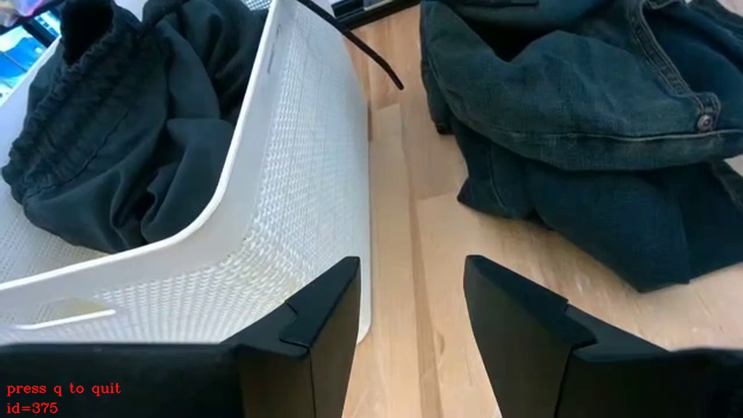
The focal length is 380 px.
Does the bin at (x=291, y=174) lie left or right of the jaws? Aligning the TCP with the bin at (x=291, y=174) requires a shift to the left.
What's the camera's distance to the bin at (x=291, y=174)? The depth at the bin at (x=291, y=174) is 23.0 cm.
